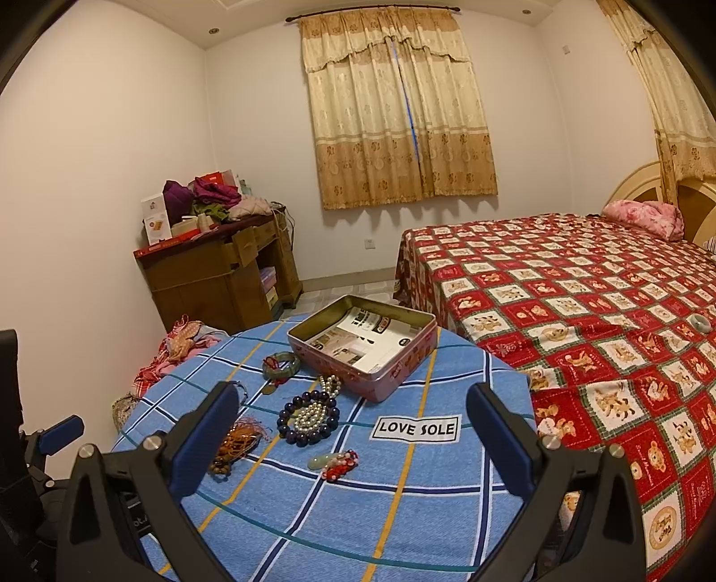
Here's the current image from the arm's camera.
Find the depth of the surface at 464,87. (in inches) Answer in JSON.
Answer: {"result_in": 63.5}
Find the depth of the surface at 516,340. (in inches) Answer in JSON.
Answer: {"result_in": 15.2}
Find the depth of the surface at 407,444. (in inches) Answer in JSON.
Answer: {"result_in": 10.2}
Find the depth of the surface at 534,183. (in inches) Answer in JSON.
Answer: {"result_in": 75.4}
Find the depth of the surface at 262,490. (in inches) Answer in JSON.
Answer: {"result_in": 8.8}
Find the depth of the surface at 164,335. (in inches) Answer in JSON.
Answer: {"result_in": 53.5}
